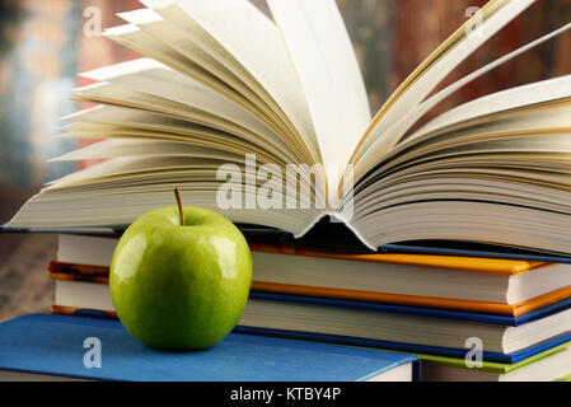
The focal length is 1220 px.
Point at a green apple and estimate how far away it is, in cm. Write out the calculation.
Pixel: (181, 277)
Edges: (145, 344), (215, 213)
Span in the image = sqrt((215 - 145)**2 + (344 - 213)**2) = 149 px
Actual span ~ 7.9 cm
Distance = focal length * actual span / span in the image = 1220 * 7.9 / 149 = 64.7 cm
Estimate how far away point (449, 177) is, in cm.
70.2
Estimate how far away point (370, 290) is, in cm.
69.1
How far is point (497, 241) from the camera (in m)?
0.699
